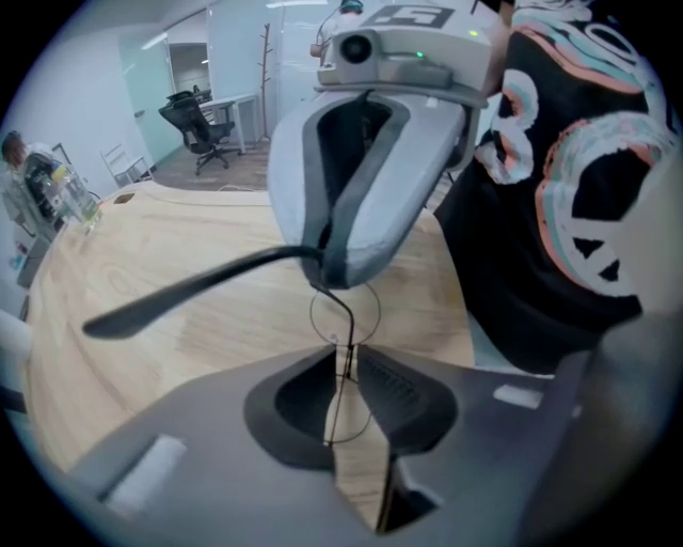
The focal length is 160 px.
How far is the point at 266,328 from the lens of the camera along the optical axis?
124mm

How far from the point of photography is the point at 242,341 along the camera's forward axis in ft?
0.38

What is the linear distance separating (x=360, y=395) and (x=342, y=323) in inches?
2.44

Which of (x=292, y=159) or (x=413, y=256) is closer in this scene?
(x=292, y=159)

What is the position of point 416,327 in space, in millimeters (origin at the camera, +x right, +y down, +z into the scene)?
(70, 58, 141)

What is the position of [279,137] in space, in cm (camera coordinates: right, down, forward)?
(-3.7, -7.4, 7.3)

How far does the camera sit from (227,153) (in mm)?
1786

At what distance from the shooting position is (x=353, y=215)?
52mm

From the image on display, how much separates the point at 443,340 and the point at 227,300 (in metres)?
0.21

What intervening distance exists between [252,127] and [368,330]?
3.17 metres

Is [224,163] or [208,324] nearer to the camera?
[208,324]

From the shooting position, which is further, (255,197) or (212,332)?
(255,197)

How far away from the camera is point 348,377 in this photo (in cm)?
11.4

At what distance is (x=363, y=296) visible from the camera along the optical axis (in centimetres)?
15.2

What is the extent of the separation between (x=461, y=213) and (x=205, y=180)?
238.2 centimetres

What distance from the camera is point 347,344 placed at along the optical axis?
12.7 centimetres

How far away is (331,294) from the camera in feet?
0.48
